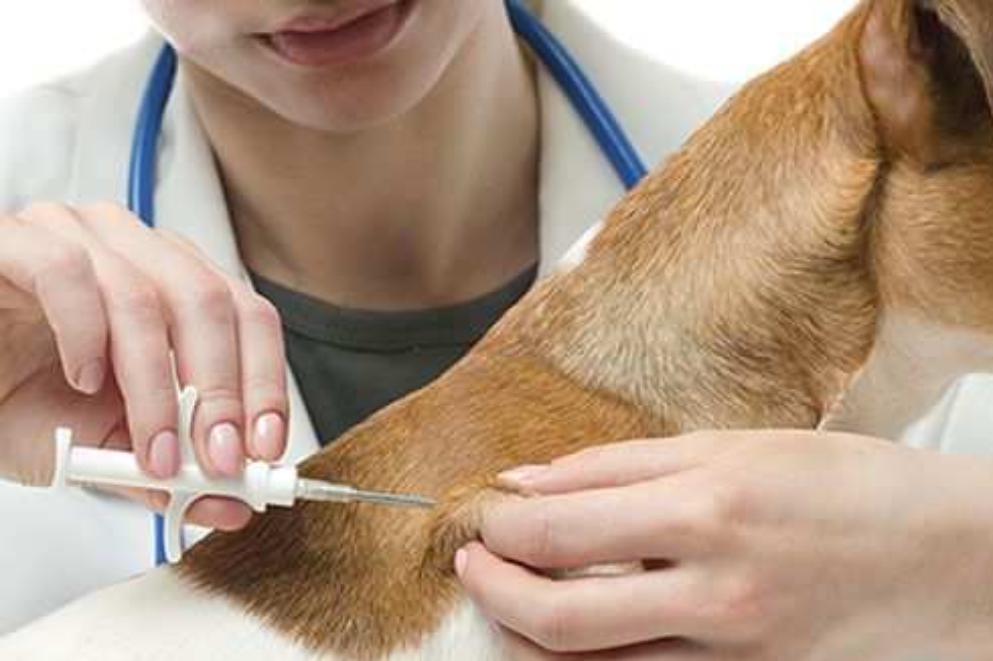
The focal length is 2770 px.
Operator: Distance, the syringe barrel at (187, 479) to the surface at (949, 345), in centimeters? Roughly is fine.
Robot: ~28 centimeters
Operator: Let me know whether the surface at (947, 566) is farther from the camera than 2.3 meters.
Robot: no
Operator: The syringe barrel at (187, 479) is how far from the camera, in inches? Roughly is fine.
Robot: ~36 inches
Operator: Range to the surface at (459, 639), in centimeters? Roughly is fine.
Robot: ~95 centimeters
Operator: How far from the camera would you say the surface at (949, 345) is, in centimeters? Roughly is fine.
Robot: ~100 centimeters
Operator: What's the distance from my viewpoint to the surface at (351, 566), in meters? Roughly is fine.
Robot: ~0.97 meters
